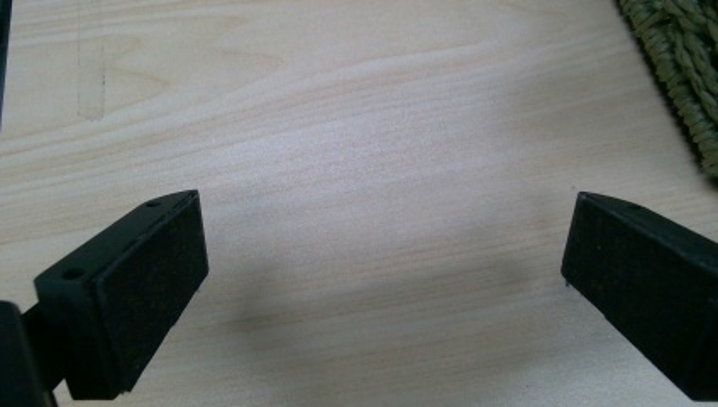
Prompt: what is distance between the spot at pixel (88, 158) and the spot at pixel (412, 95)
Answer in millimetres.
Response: 113 mm

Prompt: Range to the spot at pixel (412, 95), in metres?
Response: 0.127 m

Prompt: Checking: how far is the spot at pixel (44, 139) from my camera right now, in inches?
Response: 5.0 in

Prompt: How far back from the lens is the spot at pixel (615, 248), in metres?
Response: 0.075 m

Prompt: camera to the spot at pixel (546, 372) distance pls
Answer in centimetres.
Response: 10.2 cm

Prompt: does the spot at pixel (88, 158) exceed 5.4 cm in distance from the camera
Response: yes

